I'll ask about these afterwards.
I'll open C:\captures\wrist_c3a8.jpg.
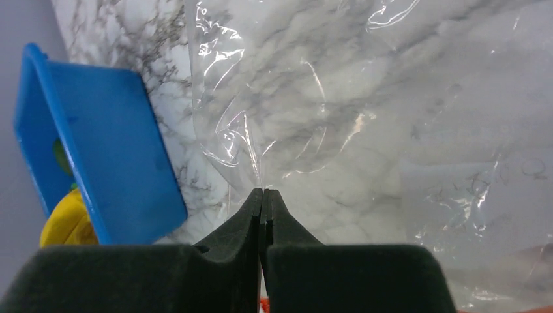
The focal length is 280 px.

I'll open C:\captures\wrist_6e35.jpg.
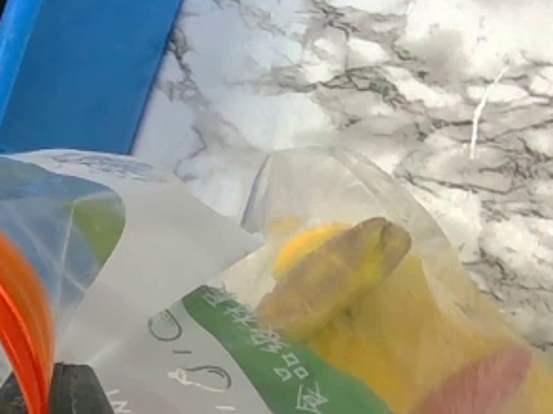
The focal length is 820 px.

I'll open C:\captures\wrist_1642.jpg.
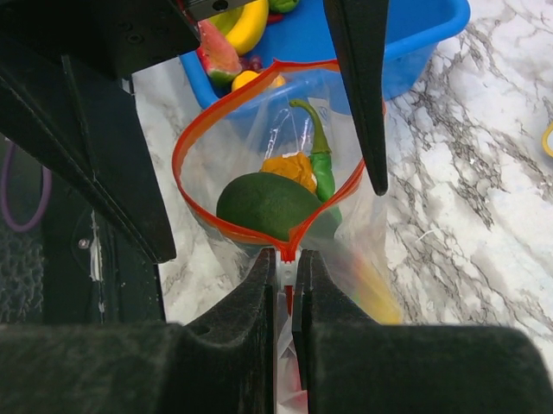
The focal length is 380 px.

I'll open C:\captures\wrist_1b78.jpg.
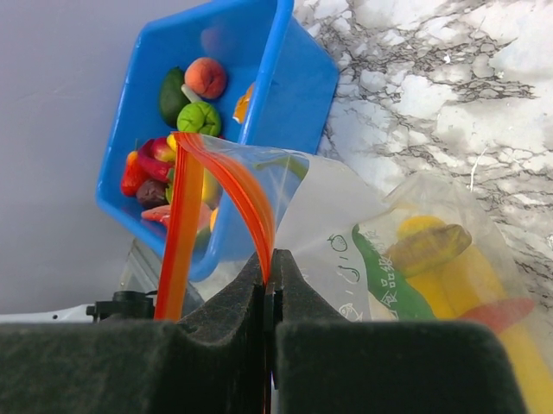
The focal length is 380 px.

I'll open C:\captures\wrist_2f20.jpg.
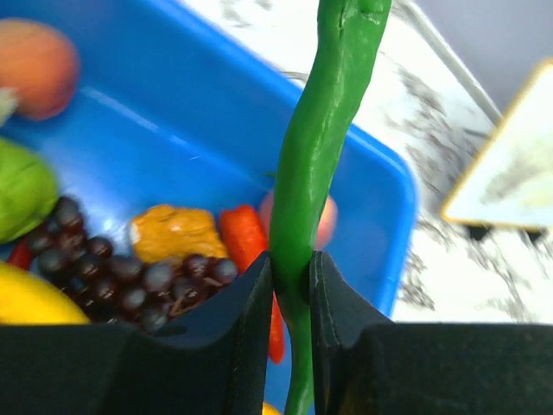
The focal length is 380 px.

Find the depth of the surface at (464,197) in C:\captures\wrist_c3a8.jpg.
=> 182 mm, roughly.
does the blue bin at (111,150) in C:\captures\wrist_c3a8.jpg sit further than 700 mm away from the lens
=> No.
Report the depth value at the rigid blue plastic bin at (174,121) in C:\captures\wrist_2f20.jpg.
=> Its depth is about 336 mm.
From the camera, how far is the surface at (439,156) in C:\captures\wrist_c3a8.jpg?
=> I'd estimate 185 mm.
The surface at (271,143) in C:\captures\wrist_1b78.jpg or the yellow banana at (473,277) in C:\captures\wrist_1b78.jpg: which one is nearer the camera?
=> That would be the yellow banana at (473,277) in C:\captures\wrist_1b78.jpg.
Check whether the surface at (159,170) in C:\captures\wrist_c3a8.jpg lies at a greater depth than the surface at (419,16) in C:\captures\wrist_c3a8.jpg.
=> Yes.
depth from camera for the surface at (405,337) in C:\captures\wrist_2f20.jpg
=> 32 mm or so.
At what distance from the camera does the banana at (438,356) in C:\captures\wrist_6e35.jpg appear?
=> The depth is 320 mm.
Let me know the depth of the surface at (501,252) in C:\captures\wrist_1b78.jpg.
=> Somewhere near 283 mm.
